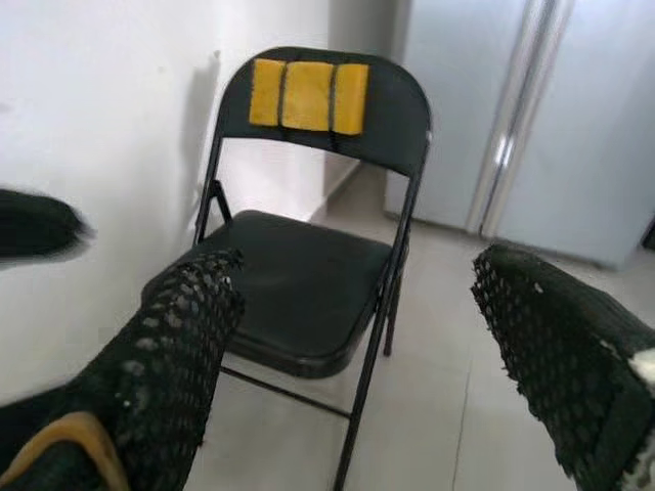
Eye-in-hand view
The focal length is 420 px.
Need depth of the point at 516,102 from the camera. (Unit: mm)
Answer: About 1085 millimeters.
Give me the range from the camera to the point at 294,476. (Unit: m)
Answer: Its depth is about 0.774 meters.
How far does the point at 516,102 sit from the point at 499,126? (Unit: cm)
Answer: Just about 7.2 centimeters.
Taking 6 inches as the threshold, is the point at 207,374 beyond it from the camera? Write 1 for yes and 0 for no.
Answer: 0
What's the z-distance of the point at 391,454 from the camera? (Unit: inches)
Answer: The camera is 31.4 inches from the point at 391,454.
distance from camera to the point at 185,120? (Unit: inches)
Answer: It's 27.9 inches away.
